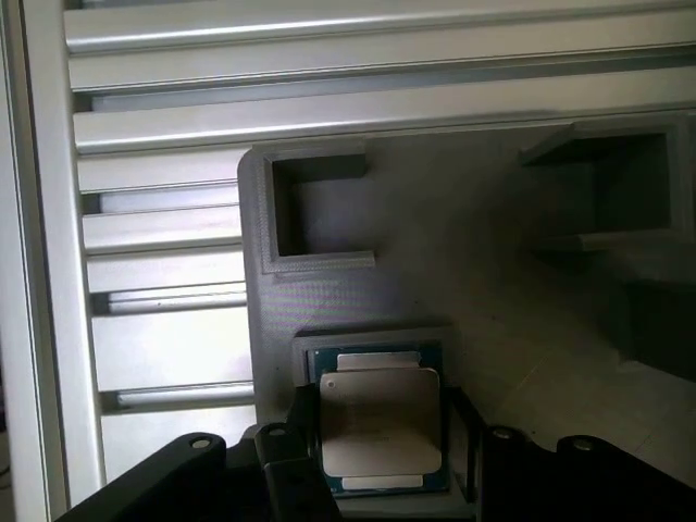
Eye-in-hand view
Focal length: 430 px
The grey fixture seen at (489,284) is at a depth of 16.1 centimetres.
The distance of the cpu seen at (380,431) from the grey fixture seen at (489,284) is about 6.7 centimetres.
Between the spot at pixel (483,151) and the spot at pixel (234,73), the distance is 10.0 centimetres.
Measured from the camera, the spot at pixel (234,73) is 16.5 centimetres away.
